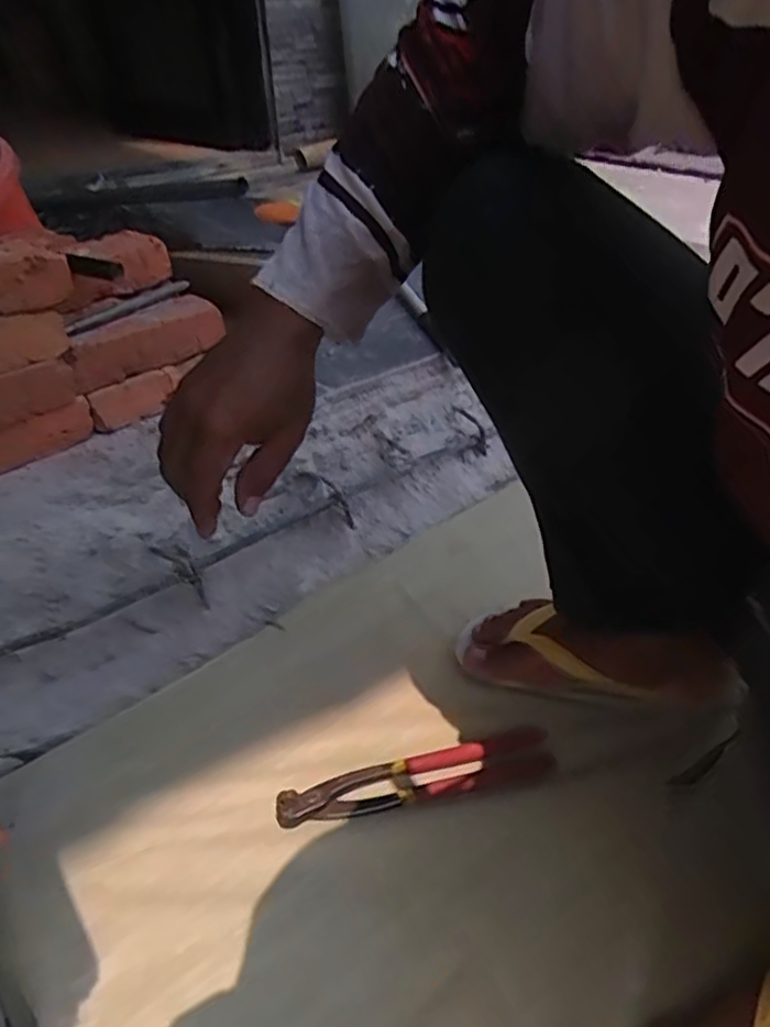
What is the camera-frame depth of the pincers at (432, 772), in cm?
57.5
